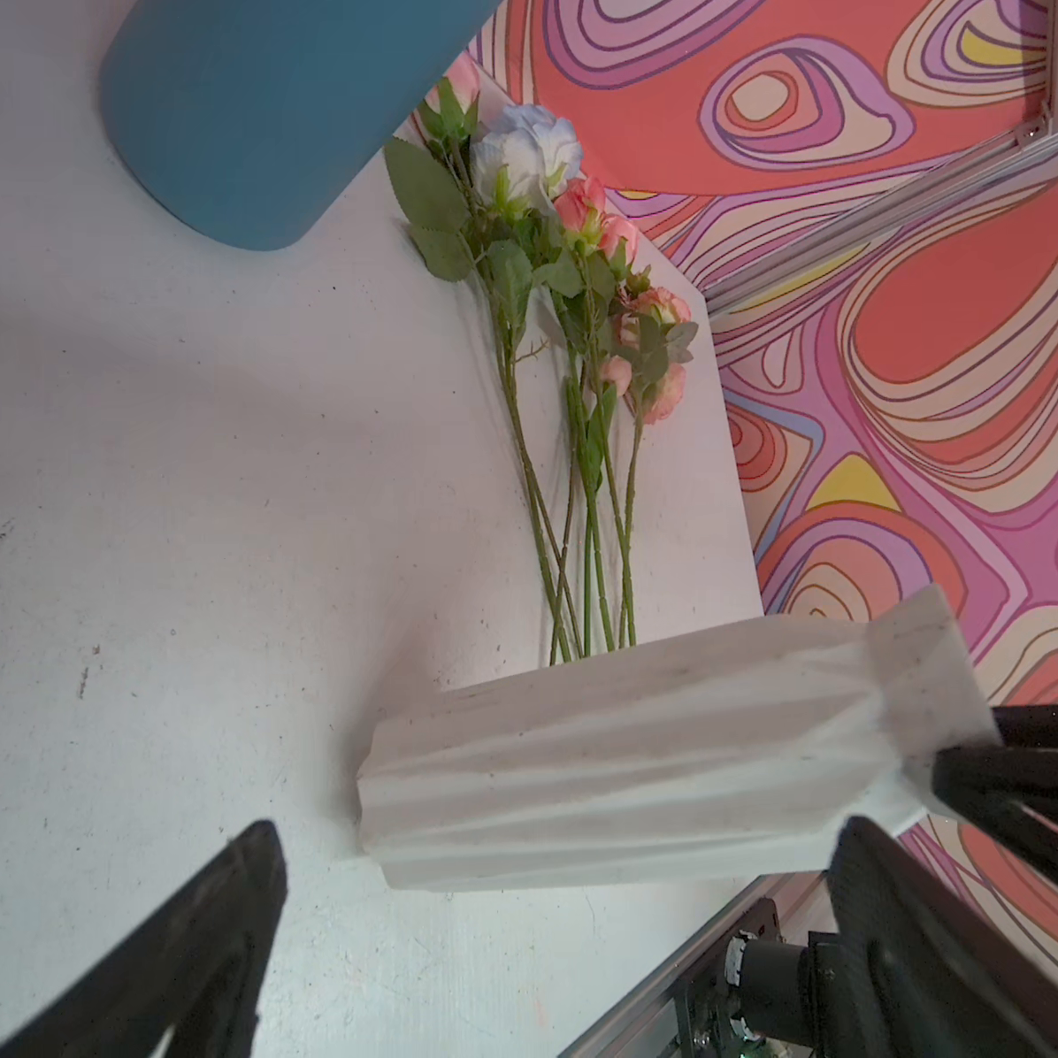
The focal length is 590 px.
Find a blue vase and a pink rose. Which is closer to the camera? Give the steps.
Blue vase: pixel (256, 94), depth ≈ 23.1 cm
Pink rose: pixel (669, 396), depth ≈ 58.2 cm
Compare the depths: 23.1 < 58.2
Answer: blue vase
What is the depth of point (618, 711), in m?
0.206
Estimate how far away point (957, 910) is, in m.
0.074
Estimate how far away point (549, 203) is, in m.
0.490
